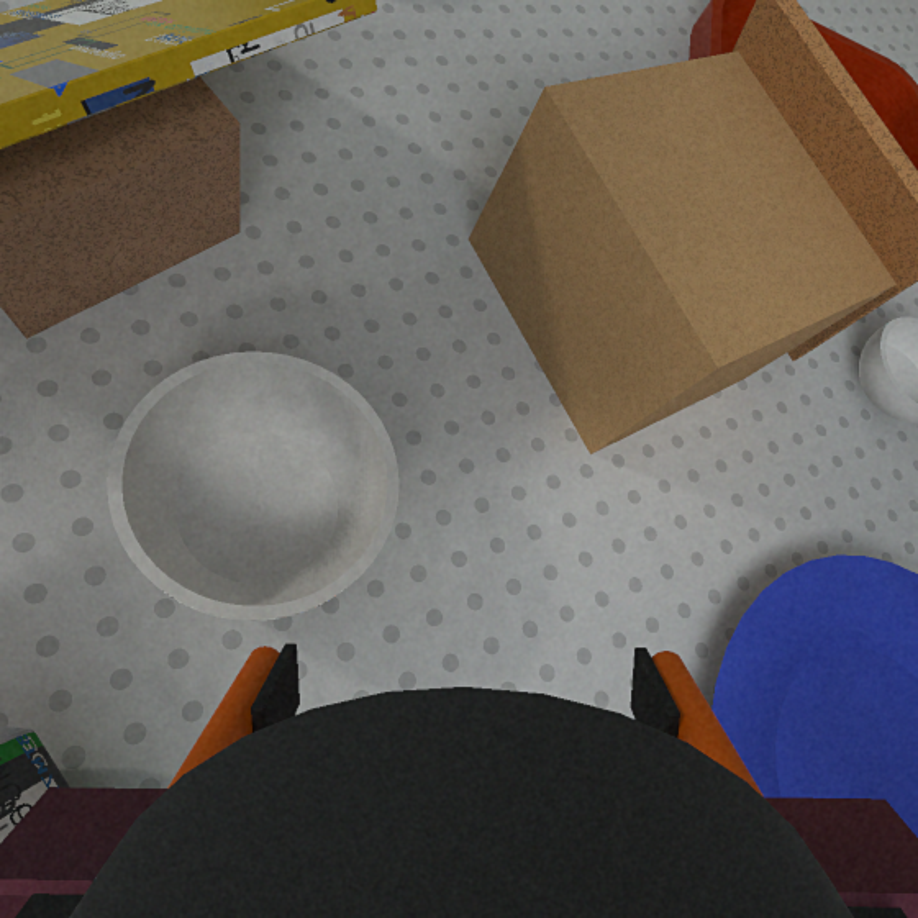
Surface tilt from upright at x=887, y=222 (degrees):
23
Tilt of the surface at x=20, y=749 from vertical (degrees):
15
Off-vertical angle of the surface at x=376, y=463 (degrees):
7
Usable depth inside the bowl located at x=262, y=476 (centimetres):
3.3
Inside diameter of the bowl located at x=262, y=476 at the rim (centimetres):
7.4
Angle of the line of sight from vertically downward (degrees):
26
